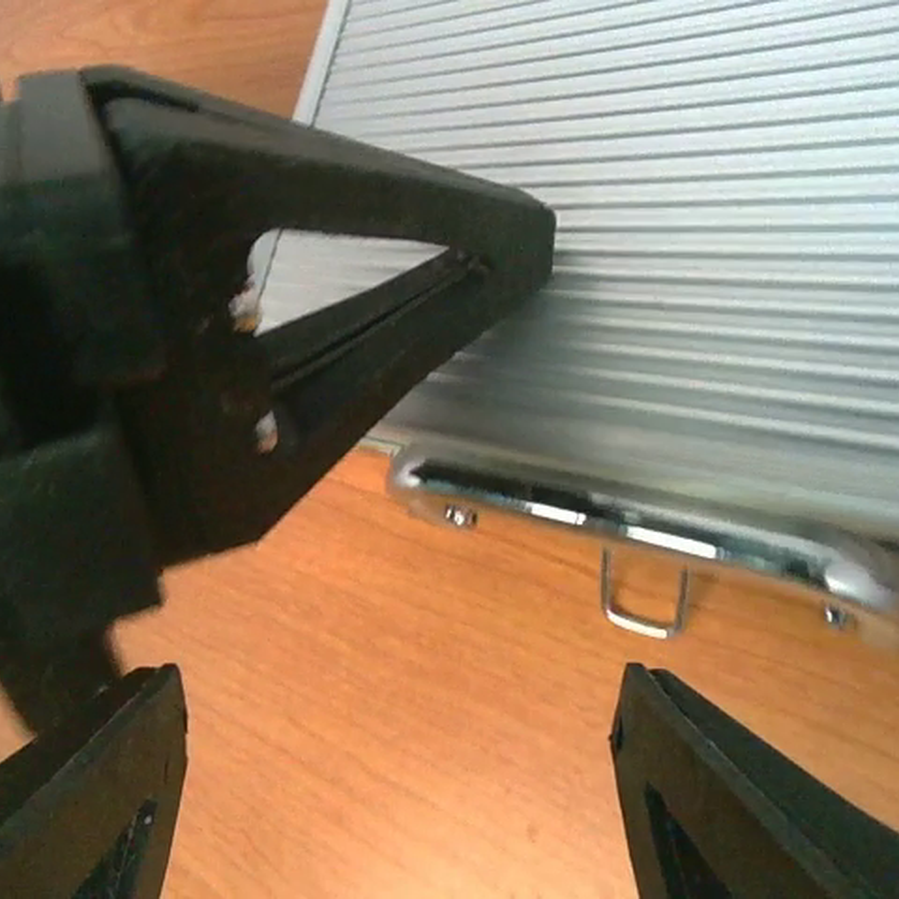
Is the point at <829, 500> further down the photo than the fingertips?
No

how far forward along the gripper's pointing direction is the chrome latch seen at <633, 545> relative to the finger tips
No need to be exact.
Approx. 0.04 metres

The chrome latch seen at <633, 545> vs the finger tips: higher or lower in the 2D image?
Higher

